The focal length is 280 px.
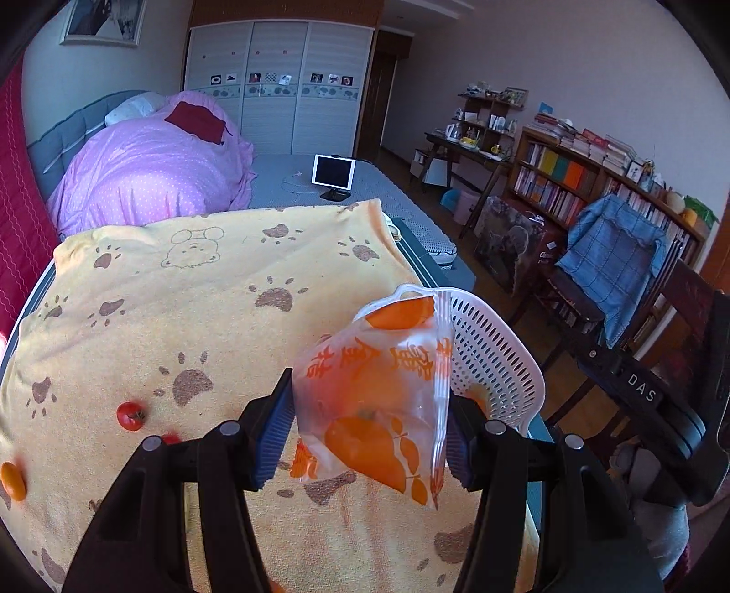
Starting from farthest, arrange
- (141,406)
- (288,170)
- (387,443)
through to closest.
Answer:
1. (288,170)
2. (141,406)
3. (387,443)

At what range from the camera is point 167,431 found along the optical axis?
19.3cm

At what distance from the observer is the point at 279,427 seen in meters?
0.085

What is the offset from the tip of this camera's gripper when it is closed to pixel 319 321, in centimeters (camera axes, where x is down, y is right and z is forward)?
(-1.1, -5.0, 19.2)

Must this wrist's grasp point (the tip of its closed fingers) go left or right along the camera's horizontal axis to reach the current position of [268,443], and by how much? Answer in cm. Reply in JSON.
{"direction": "left", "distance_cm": 2.8}

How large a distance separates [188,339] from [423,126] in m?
4.246

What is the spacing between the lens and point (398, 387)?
0.282ft

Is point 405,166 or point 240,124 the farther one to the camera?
point 405,166

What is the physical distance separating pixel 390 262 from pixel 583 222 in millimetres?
1504

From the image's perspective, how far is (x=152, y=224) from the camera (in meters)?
0.396

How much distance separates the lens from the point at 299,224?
473 millimetres

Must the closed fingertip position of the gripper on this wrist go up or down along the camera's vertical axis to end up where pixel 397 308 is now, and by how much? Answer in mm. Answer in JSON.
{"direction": "up", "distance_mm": 32}

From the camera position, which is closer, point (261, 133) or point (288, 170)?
point (288, 170)

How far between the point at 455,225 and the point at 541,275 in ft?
4.557

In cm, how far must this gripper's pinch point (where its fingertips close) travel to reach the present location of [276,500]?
15.2

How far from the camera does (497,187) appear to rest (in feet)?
6.996

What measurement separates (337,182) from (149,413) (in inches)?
56.43

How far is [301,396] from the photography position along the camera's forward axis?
10.4 cm

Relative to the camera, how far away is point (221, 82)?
2.365m

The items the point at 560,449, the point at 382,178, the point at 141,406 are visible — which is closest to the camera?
the point at 560,449

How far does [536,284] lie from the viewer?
52.86 inches

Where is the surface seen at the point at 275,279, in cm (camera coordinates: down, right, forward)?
(-2.8, -11.4, 35.7)

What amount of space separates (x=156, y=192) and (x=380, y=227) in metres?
0.835

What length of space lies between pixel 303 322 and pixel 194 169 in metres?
0.991

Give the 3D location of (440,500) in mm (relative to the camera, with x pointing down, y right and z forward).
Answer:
(176, 69, 196)

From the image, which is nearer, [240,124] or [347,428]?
[347,428]

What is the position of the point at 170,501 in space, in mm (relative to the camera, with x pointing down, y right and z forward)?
(51, -49, 45)
